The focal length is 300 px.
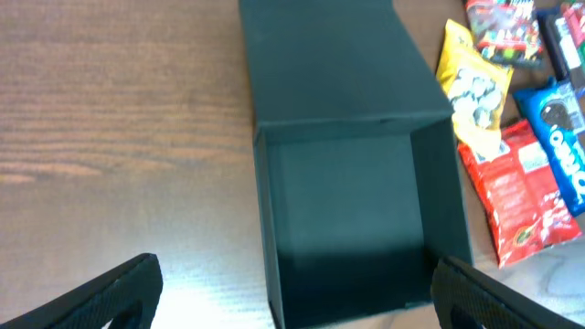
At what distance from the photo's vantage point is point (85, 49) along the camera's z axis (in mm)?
315

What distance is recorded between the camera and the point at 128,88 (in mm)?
320

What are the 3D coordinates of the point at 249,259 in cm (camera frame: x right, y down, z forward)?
(-5.0, 10.3, 32.6)

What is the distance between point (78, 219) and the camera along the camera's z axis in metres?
0.298

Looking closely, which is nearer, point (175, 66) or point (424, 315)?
point (175, 66)

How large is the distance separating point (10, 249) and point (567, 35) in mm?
728

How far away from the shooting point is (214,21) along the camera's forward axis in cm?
34.4

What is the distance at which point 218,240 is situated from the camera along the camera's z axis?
0.322 metres

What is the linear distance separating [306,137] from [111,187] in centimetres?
21.2

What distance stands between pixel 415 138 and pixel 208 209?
0.257 m

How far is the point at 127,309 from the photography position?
0.079 m

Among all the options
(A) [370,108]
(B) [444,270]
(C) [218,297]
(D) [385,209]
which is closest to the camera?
(B) [444,270]

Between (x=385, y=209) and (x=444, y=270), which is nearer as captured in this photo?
(x=444, y=270)

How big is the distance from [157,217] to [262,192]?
4.58 inches

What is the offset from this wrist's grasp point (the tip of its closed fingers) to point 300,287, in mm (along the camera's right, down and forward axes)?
(6, 103, 235)

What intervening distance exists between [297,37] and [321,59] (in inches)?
1.64

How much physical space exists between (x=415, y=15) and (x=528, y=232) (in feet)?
1.033

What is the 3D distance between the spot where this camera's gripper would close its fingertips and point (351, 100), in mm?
221

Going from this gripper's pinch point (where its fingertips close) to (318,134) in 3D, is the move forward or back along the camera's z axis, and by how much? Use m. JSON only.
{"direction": "forward", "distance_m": 0.225}

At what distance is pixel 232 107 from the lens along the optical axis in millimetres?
338

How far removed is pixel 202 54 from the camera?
33.8cm

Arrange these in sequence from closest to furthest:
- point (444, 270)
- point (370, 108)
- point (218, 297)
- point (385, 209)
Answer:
point (444, 270)
point (370, 108)
point (218, 297)
point (385, 209)

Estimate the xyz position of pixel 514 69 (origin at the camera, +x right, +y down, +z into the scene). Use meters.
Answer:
(0.311, -0.135, 0.417)

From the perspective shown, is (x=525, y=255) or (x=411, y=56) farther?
(x=525, y=255)

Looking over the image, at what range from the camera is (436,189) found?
0.331 m

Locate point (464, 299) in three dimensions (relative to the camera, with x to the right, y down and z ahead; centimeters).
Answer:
(4.5, 3.5, 7.8)

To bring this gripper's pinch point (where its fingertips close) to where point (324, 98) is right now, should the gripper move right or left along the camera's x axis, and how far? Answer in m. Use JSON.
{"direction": "right", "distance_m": 0.028}
